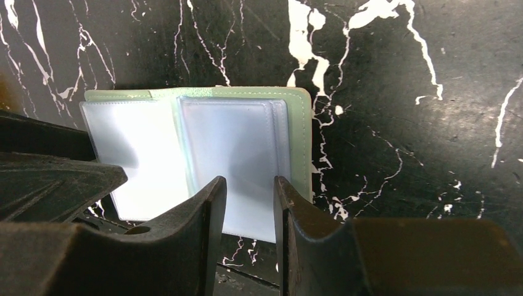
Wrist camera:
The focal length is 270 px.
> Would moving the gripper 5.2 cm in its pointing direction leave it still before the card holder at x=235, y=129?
No
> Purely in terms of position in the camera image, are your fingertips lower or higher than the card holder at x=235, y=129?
Lower
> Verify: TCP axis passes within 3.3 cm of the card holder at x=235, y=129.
Yes
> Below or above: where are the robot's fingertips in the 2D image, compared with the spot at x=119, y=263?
Above
